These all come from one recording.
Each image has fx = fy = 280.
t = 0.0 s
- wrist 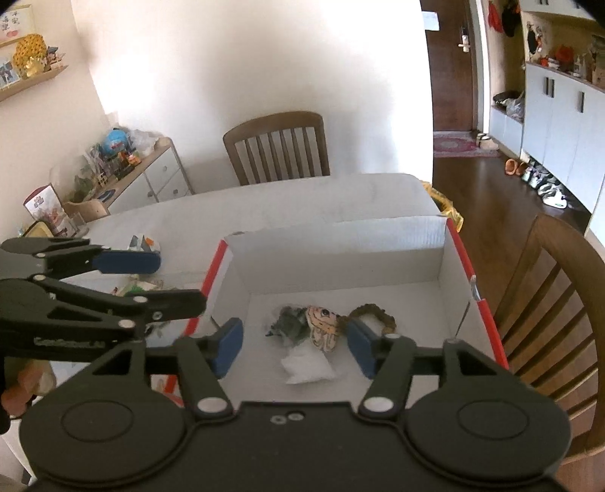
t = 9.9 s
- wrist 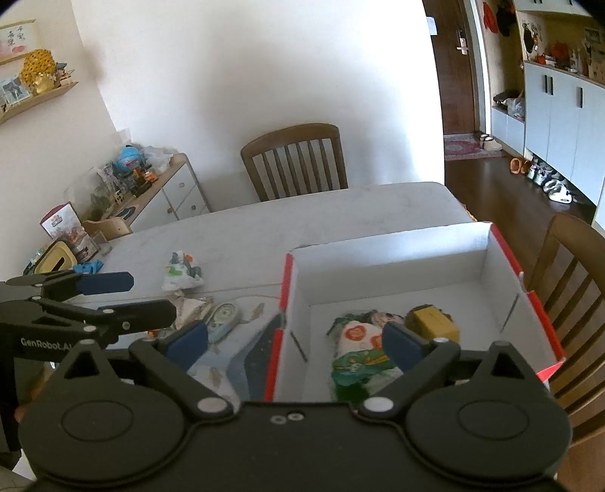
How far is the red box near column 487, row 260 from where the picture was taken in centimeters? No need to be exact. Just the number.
33

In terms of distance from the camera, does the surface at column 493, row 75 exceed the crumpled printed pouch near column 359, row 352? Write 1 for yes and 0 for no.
1

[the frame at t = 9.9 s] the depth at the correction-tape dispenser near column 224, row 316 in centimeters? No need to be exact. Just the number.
44

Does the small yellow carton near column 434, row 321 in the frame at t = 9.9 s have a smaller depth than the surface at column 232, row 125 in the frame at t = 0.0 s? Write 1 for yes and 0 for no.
1

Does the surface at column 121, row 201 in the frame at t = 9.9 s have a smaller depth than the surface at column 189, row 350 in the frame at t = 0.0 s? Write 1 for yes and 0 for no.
0

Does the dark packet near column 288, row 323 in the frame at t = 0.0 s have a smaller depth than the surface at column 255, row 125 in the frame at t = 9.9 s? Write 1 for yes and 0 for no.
1

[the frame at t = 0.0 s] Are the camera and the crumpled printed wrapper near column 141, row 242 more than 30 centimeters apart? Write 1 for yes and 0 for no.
1

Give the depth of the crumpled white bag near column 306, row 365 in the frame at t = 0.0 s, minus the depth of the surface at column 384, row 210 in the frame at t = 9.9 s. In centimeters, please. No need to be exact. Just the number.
-27

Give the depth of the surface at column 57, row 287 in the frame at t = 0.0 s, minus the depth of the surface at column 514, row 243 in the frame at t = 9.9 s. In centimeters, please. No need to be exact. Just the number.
-120

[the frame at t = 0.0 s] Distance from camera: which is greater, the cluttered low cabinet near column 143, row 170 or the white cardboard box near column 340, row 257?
cluttered low cabinet

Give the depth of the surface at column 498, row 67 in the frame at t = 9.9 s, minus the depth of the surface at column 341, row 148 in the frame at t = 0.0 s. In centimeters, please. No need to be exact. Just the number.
50

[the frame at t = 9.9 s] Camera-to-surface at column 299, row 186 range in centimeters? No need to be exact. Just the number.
135

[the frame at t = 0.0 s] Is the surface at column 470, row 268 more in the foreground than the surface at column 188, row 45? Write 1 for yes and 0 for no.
1

